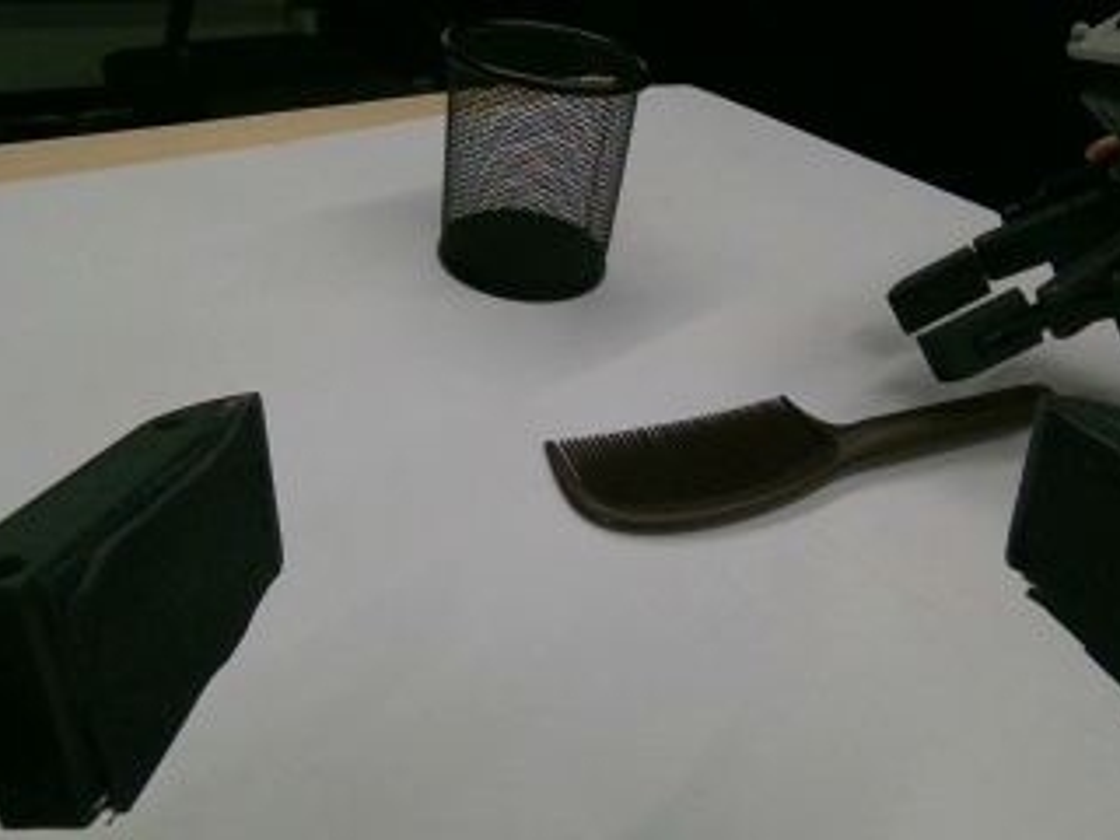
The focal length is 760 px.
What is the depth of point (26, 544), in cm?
6.0
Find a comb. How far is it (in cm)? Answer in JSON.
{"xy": [705, 470], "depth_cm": 27.2}
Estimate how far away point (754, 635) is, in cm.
22.6
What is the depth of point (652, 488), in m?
0.261
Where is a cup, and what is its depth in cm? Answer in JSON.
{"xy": [547, 82], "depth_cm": 28.6}
